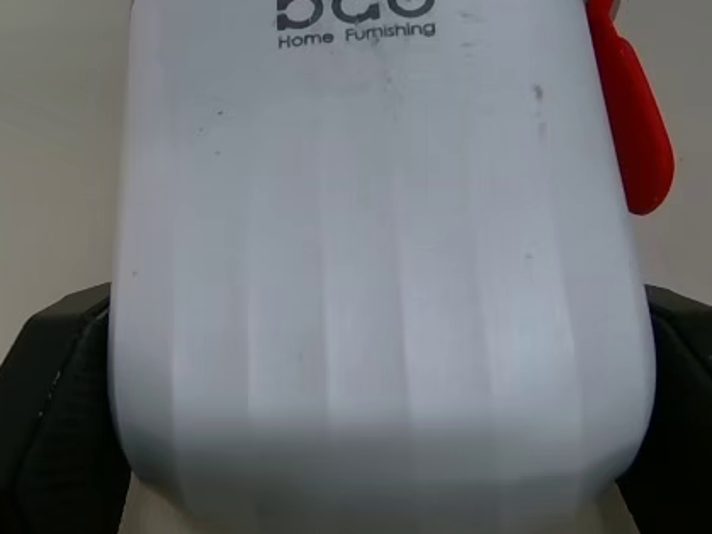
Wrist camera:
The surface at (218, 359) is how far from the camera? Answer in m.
Approx. 0.066 m.
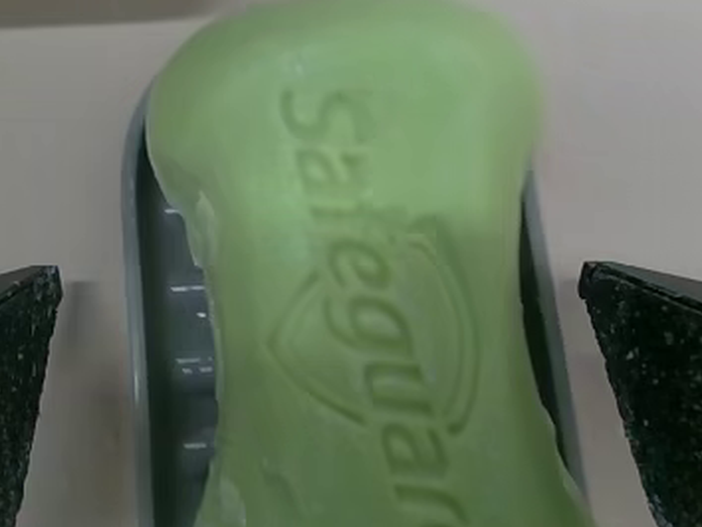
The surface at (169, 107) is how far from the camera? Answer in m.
Approx. 0.089 m.
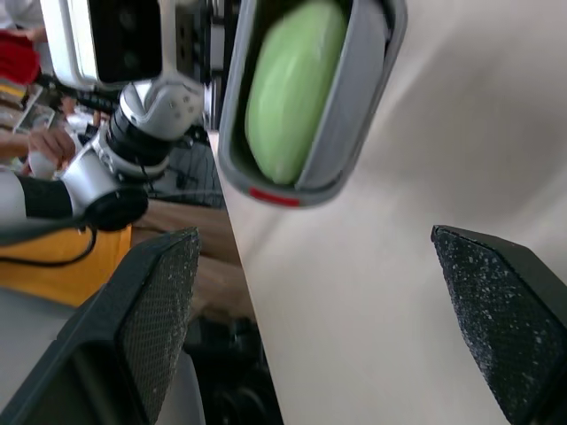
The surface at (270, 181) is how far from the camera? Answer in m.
Approx. 0.102 m.
